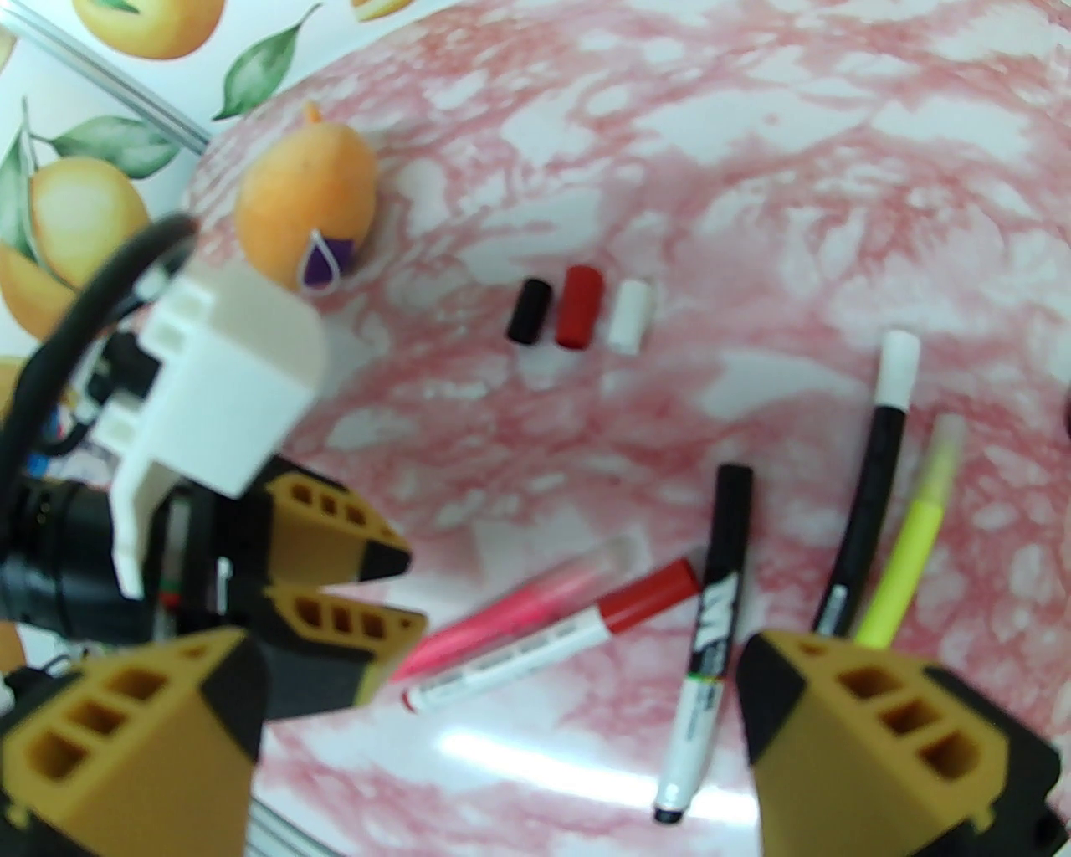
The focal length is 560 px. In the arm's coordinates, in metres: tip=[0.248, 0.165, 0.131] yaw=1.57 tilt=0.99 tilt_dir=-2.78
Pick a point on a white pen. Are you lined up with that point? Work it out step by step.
White pen: pixel (689, 751)
Spot straight below the gripper: (674, 648)
Offset right in the image ~ 0.008 m
Offset up in the image ~ -0.041 m
Image right, in the arm's axes = (cos(yaw), sin(yaw)) = (cos(1.57), sin(1.57)) = (0.001, 1.000)
Image up, in the arm's axes = (-sin(yaw), cos(yaw)) = (-1.000, 0.001)
Move = offset right * image right + offset up * image up = 0.008 * (0.001, 1.000) + (-0.041) * (-1.000, 0.001) = (0.041, 0.008) m
New position = tip + move = (0.248, 0.165) + (0.041, 0.008) = (0.289, 0.173) m
Length of the move = sqrt(0.041**2 + 0.008**2) = 0.042 m
Lined up (within 0.02 m)? 0.042 >= 0.02, so no
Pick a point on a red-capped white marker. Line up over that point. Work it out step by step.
Red-capped white marker: pixel (630, 605)
Spot straight below the gripper: (674, 648)
Offset right in the image ~ -0.013 m
Offset up in the image ~ 0.019 m
Image right, in the arm's axes = (cos(yaw), sin(yaw)) = (cos(1.57), sin(1.57)) = (0.001, 1.000)
Image up, in the arm's axes = (-sin(yaw), cos(yaw)) = (-1.000, 0.001)
Move = offset right * image right + offset up * image up = -0.013 * (0.001, 1.000) + 0.019 * (-1.000, 0.001) = (-0.019, -0.013) m
New position = tip + move = (0.248, 0.165) + (-0.019, -0.013) = (0.229, 0.152) m
Length of the move = sqrt((-0.019)**2 + (-0.013)**2) = 0.023 m
Lined up to begin with (within 0.02 m)? 0.023 >= 0.02, so no
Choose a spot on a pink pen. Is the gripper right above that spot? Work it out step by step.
Pink pen: pixel (578, 582)
Spot straight below the gripper: (674, 648)
Offset right in the image ~ -0.036 m
Offset up in the image ~ 0.031 m
Image right, in the arm's axes = (cos(yaw), sin(yaw)) = (cos(1.57), sin(1.57)) = (0.001, 1.000)
Image up, in the arm's axes = (-sin(yaw), cos(yaw)) = (-1.000, 0.001)
Move = offset right * image right + offset up * image up = -0.036 * (0.001, 1.000) + 0.031 * (-1.000, 0.001) = (-0.031, -0.036) m
New position = tip + move = (0.248, 0.165) + (-0.031, -0.036) = (0.217, 0.129) m
Length of the move = sqrt((-0.031)**2 + (-0.036)**2) = 0.048 m
Lined up (within 0.02 m)? 0.048 >= 0.02, so no
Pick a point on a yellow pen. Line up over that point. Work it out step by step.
Yellow pen: pixel (905, 567)
Spot straight below the gripper: (674, 648)
Offset right in the image ~ 0.093 m
Offset up in the image ~ 0.015 m
Image right, in the arm's axes = (cos(yaw), sin(yaw)) = (cos(1.57), sin(1.57)) = (0.001, 1.000)
Image up, in the arm's axes = (-sin(yaw), cos(yaw)) = (-1.000, 0.001)
Move = offset right * image right + offset up * image up = 0.093 * (0.001, 1.000) + 0.015 * (-1.000, 0.001) = (-0.015, 0.093) m
New position = tip + move = (0.248, 0.165) + (-0.015, 0.093) = (0.233, 0.258) m
Length of the move = sqrt((-0.015)**2 + 0.093**2) = 0.094 m
Lined up to begin with (within 0.02 m)? 0.094 >= 0.02, so no
